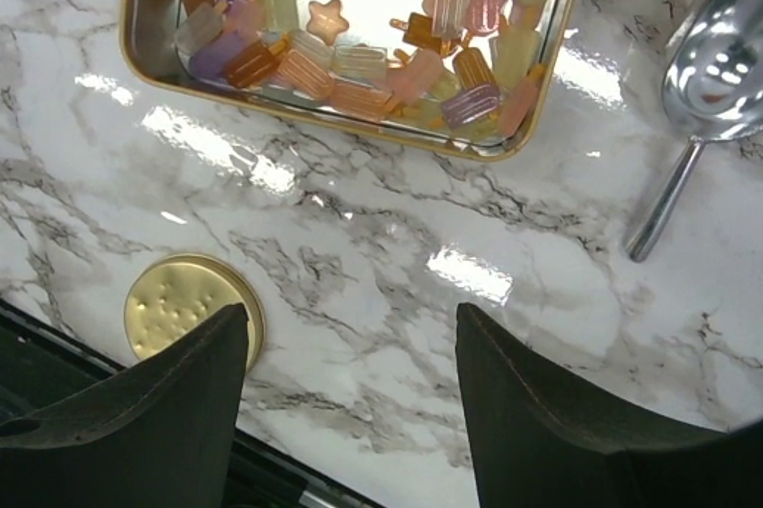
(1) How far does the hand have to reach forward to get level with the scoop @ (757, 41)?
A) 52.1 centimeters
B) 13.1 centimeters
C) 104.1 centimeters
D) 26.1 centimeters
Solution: B
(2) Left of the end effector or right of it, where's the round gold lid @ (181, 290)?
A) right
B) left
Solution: B
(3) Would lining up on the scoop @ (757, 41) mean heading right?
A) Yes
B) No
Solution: A
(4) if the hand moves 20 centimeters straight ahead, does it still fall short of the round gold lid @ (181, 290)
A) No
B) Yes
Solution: A
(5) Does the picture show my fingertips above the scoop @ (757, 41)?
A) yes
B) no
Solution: B
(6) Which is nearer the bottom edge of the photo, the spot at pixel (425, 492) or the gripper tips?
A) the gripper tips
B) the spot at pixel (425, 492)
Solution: B
